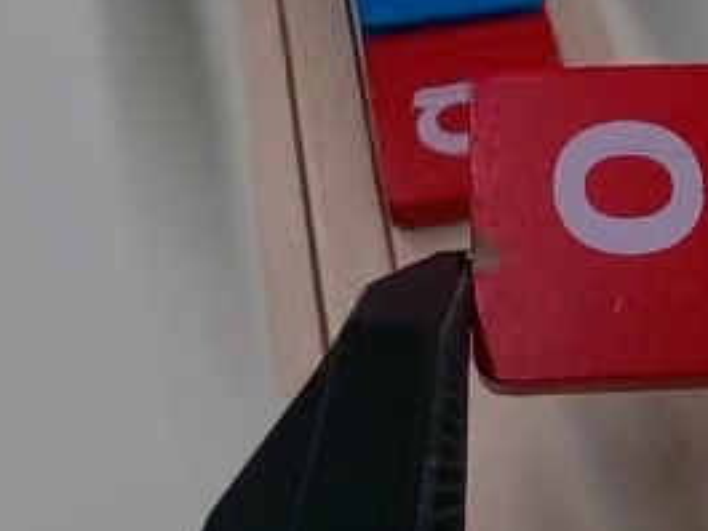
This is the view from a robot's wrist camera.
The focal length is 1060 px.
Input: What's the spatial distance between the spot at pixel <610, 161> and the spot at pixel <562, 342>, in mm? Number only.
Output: 18
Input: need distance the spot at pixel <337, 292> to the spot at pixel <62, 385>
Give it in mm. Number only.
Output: 41
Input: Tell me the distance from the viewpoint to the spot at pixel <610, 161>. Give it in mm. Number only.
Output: 94
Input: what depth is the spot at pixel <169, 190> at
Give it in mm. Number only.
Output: 167
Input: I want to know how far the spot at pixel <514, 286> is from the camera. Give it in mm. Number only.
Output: 93
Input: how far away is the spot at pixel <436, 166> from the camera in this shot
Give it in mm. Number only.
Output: 144
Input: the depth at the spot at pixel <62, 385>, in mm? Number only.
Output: 156
